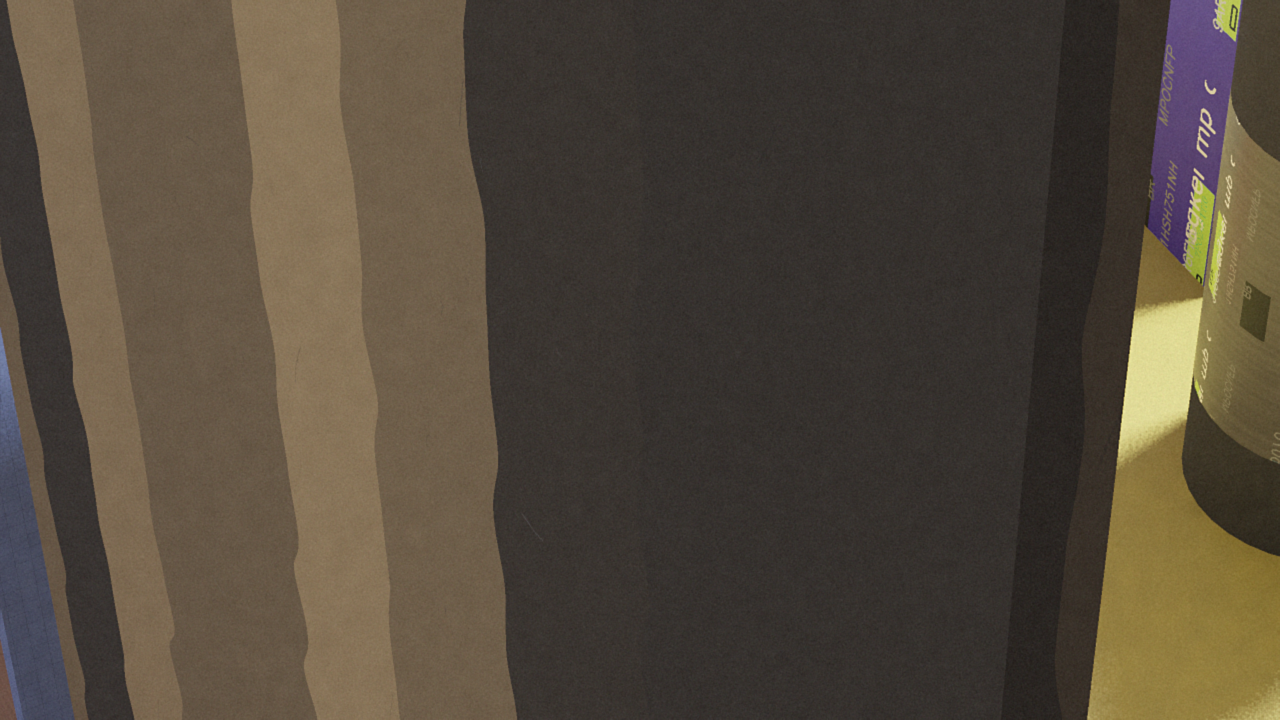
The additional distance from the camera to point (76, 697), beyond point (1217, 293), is 587 mm.
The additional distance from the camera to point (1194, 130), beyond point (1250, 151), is 152 mm.
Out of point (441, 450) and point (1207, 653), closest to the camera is point (441, 450).
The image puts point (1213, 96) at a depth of 1137 mm.
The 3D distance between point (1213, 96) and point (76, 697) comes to 732 mm.
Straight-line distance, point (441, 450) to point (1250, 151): 268 mm.
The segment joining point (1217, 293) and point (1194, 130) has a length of 120 mm.
